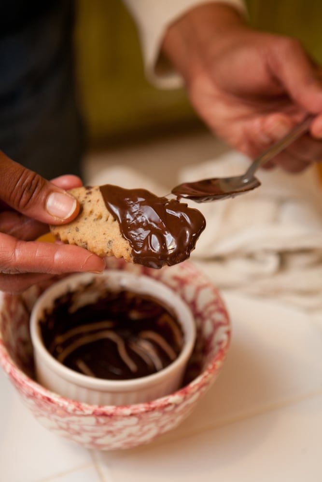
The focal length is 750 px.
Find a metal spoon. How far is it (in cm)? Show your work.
Position in the image: (240, 180)
Edges: (177, 197), (313, 118)
Span in the image = sqrt((313 - 177)^2 + (197 - 118)^2) = 157 px
Physical span: about 8.2 cm
Depth = focal length * physical span / span in the image = 750 * 8.2 / 157 = 39.2 cm
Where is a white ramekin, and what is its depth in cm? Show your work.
Position in the image: (104, 386)
Edges: (35, 353), (194, 334)
Span in the image = sqrt((194 - 35)^2 + (353 - 334)^2) = 160 px
Physical span: about 7.7 cm
Depth = focal length * physical span / span in the image = 750 * 7.7 / 160 = 36.1 cm
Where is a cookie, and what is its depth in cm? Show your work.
Position in the image: (93, 226)
Edges: (69, 191), (127, 261)
Span in the image = sqrt((127 - 69)^2 + (261 - 191)^2) = 91 px
Physical span: about 4.2 cm
Depth = focal length * physical span / span in the image = 750 * 4.2 / 91 = 34.6 cm
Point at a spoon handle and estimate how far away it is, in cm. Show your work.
Position in the image: (279, 145)
Edges: (243, 177), (314, 115)
Span in the image = sqrt((314 - 243)^2 + (177 - 115)^2) = 94 px
Physical span: about 5.3 cm
Depth = focal length * physical span / span in the image = 750 * 5.3 / 94 = 42.3 cm
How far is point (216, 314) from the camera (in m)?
0.388
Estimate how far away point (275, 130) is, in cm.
45.5
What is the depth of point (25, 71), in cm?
52.6
